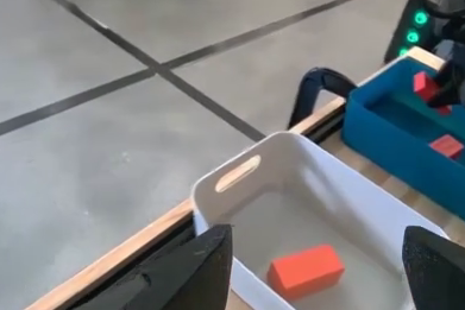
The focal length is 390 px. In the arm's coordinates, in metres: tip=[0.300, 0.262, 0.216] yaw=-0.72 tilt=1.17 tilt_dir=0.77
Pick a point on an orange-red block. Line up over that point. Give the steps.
Orange-red block: pixel (306, 269)
Where the gripper would land: below the image
Error right in the image ~ 0.038 m
Error up in the image ~ 0.121 m
Image right, in the arm's axes = (cos(yaw), sin(yaw)) = (cos(-0.72), sin(-0.72)) = (0.752, -0.659)
Image up, in the arm's axes = (-sin(yaw), cos(yaw)) = (0.659, 0.752)
Move = error right * image right + error up * image up = 0.038 * (0.752, -0.659) + 0.121 * (0.659, 0.752) = (0.108, 0.066) m
Goal = tip + move = (0.300, 0.262) + (0.108, 0.066) = (0.408, 0.328) m
Distance to move = sqrt(0.108**2 + 0.066**2) = 0.127 m
Lined up before the move (within 0.02 m)? 0.127 >= 0.02, so no
